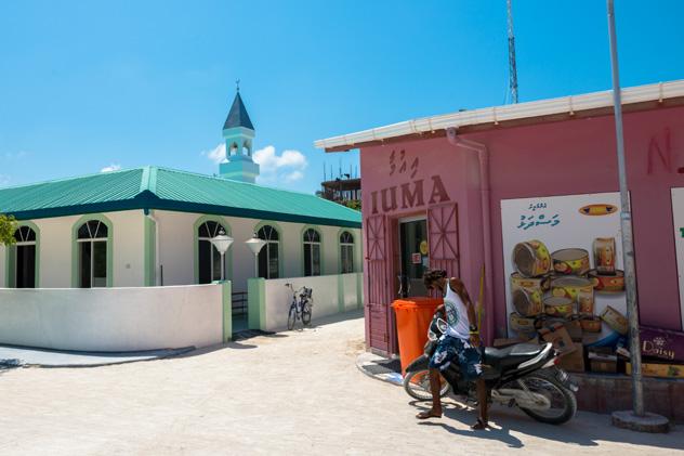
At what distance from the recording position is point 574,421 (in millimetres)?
5414

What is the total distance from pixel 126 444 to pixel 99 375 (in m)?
3.83

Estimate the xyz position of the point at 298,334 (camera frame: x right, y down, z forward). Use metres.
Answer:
(-1.05, 2.54, 12.24)

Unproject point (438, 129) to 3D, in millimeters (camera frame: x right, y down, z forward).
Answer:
(1369, -1392, 7223)

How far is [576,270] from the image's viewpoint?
672 centimetres

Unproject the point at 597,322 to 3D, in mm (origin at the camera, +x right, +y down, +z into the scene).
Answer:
(3288, 1210, 6562)

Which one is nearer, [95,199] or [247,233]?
[95,199]

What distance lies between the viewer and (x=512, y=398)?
543cm

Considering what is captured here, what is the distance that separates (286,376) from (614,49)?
6.18 metres

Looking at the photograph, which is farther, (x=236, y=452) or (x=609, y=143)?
(x=609, y=143)

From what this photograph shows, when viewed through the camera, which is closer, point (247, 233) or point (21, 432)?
point (21, 432)

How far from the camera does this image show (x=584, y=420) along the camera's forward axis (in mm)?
5457

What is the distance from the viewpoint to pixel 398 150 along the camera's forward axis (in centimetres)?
881

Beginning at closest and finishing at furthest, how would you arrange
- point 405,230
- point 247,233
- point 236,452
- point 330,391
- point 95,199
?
point 236,452, point 330,391, point 405,230, point 95,199, point 247,233

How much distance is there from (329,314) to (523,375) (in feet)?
34.4

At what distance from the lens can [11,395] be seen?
7.12m

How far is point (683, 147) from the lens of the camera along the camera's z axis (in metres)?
6.21

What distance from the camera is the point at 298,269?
58.2 ft

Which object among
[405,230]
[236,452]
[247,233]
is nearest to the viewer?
[236,452]

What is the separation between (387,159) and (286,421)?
5025mm

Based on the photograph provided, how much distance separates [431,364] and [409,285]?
10.9ft

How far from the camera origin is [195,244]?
13.9m

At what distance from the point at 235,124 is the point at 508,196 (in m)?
19.6
